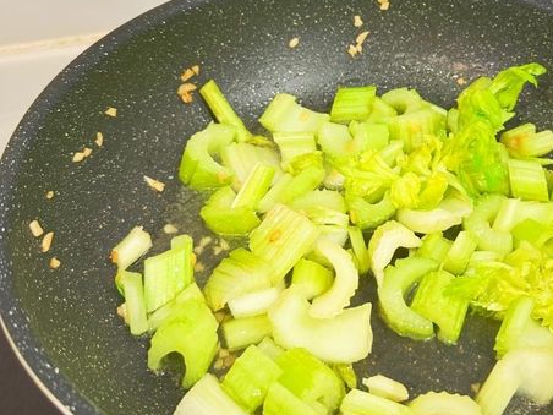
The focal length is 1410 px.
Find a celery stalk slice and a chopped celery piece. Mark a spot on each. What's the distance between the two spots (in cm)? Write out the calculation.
Celery stalk slice: pixel (223, 109), depth ≈ 61.4 cm
Chopped celery piece: pixel (322, 331), depth ≈ 54.1 cm
Gap in the image plane ≈ 9.7 cm
Depth gap = 61.4 - 54.1 = 7.3 cm
Total distance = √(gap in the image plane² + depth gap²) = √(9.7² + 7.3²) = 12.1 cm
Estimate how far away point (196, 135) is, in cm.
60.8
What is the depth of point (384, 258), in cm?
56.6
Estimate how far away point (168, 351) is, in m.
0.540
